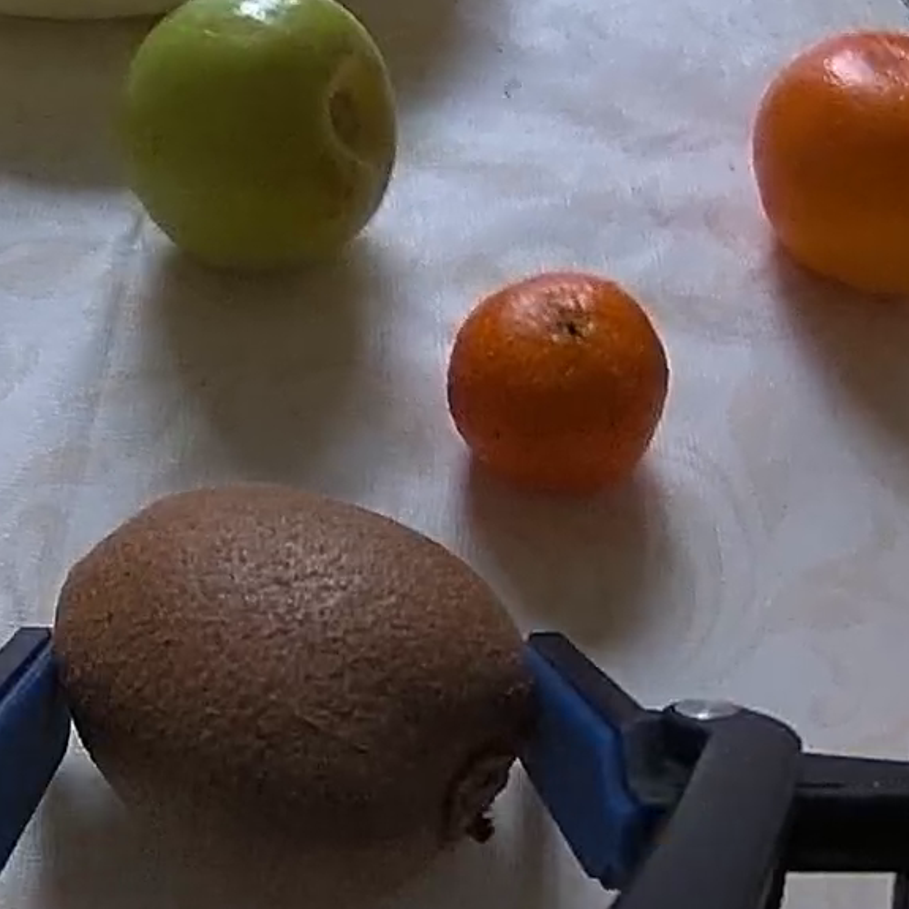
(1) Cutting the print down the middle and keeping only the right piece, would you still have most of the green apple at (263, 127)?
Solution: no
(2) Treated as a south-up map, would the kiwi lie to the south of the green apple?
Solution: no
